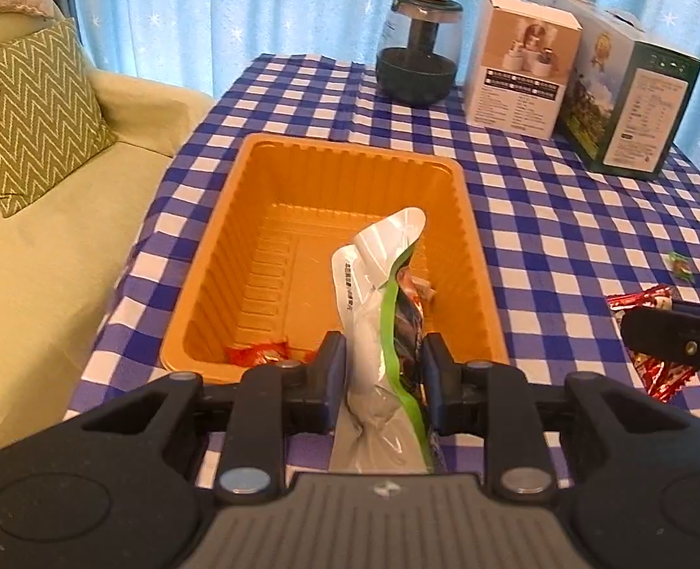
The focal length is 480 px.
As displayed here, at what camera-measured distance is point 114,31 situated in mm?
1120

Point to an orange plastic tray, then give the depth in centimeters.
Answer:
(302, 259), 43.3 centimeters

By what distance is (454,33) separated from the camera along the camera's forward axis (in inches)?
24.91

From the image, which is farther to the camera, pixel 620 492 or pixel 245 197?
pixel 245 197

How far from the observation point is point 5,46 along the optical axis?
80.7 centimetres

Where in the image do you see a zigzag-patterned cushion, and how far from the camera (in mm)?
[13,116], 843 mm

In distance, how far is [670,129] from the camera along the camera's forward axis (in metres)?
0.55

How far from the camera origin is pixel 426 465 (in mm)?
121

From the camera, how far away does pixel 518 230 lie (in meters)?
0.49

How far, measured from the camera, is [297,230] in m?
0.46

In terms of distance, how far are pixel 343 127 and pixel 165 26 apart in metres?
0.81

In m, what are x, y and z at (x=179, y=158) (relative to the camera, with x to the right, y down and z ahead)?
(-0.199, -0.140, 0.517)

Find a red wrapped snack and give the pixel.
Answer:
(258,352)

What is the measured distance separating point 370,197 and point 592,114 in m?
0.37

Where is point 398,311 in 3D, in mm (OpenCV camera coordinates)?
(15, 9, 152)

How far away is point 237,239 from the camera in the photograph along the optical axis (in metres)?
0.39

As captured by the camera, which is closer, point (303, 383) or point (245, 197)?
point (303, 383)

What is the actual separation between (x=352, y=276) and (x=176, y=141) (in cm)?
108.8

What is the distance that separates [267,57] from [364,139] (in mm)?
325

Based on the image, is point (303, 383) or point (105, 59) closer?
point (303, 383)
